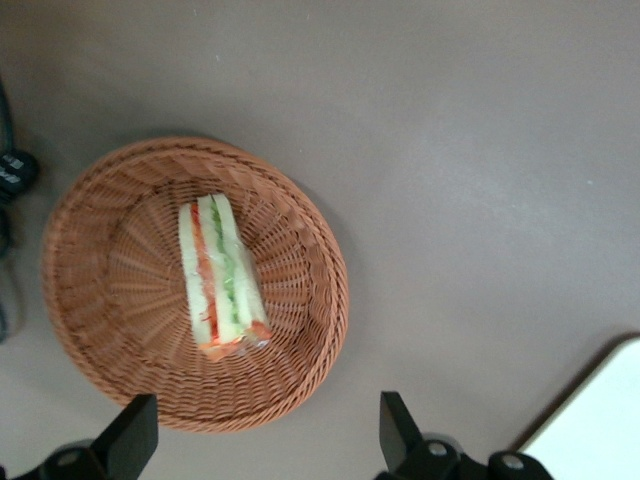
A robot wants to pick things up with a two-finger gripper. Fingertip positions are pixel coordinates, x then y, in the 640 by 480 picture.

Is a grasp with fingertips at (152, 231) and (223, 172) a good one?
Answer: No

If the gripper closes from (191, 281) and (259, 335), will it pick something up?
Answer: No

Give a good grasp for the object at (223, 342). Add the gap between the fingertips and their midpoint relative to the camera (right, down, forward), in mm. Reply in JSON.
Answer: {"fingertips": [[188, 323], [264, 293]], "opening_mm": 69, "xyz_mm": [-76, 50, 306]}

